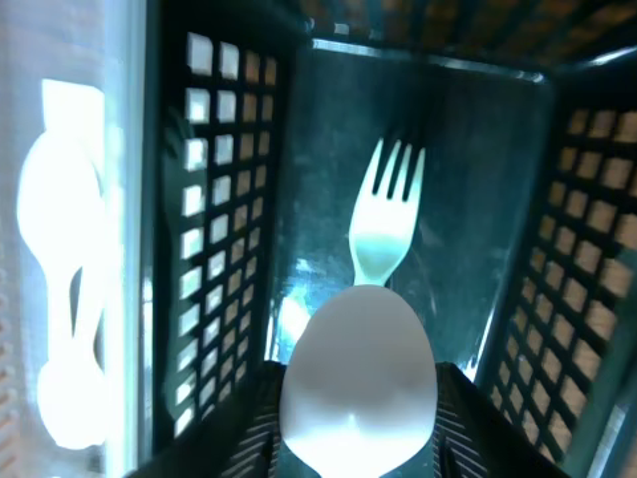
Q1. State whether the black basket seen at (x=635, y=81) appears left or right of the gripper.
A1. right

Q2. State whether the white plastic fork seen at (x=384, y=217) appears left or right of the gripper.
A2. right

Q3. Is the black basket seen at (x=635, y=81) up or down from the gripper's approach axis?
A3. up

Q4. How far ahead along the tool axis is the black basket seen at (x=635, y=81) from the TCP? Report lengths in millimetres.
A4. approximately 50mm

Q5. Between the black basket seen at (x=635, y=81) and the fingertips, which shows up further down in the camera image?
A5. the fingertips

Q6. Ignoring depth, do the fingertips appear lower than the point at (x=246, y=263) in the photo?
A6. yes

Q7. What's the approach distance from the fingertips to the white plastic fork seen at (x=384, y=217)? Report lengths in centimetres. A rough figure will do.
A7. approximately 9cm

